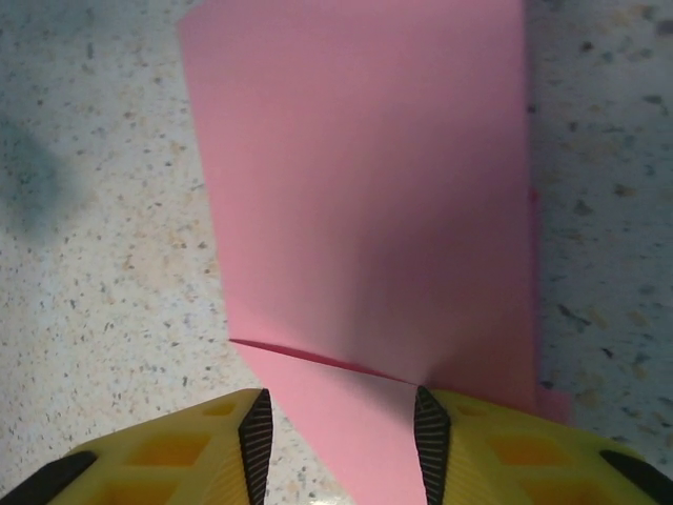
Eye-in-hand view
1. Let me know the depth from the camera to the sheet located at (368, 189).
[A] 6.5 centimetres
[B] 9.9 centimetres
B
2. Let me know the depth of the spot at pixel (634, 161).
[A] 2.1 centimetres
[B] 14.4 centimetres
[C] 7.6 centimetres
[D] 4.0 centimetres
C
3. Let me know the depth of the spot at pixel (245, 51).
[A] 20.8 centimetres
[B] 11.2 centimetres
B
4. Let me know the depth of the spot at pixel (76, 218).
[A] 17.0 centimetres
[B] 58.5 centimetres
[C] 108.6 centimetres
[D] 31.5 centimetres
A
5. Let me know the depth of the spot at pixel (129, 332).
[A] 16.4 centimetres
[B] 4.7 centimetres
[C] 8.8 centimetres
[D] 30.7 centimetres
A
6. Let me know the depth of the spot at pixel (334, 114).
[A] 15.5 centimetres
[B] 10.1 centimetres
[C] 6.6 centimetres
B
